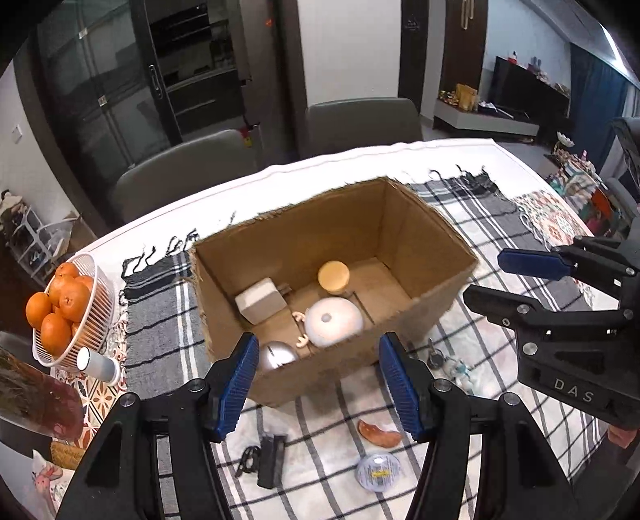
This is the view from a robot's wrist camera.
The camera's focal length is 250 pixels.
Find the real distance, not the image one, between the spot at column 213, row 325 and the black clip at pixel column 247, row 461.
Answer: 184mm
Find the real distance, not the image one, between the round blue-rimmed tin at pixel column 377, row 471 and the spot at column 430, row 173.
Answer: 590mm
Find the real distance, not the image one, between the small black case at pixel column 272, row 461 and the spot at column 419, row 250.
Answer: 289mm
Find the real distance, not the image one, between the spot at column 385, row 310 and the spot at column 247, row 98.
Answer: 1504mm
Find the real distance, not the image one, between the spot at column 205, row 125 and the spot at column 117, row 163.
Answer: 1916mm
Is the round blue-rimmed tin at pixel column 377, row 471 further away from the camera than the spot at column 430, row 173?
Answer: no
